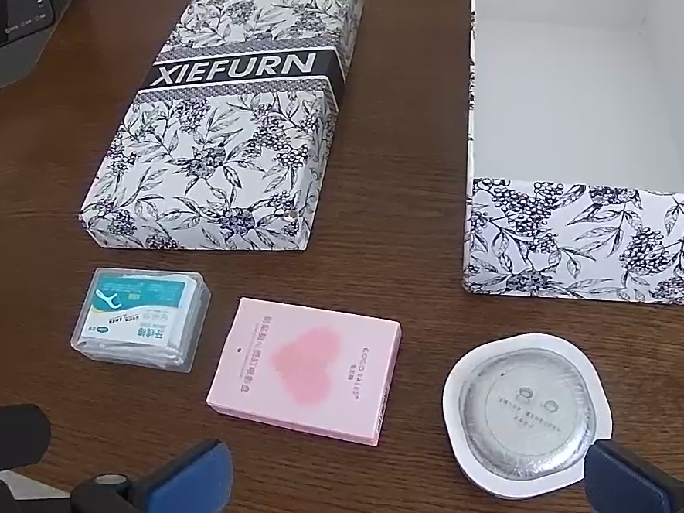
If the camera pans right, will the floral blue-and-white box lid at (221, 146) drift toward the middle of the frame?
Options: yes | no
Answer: no
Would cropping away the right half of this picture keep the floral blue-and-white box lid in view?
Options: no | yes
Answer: yes
